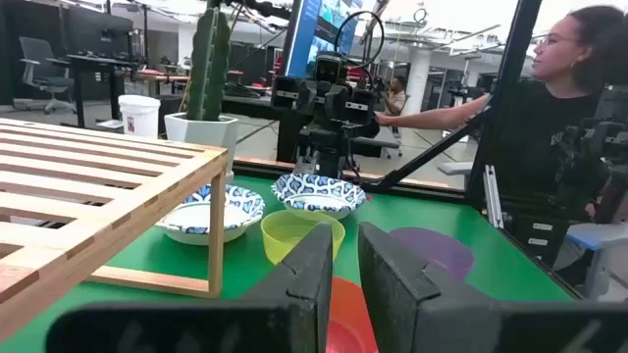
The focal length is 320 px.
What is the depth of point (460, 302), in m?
0.057
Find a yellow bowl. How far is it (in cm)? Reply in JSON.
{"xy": [287, 226], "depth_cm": 49.8}
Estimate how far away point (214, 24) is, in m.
0.608
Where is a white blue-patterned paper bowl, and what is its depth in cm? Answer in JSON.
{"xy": [310, 192], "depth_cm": 69.5}
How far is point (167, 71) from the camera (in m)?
4.880
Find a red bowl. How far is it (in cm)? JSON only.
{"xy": [349, 329], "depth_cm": 32.4}
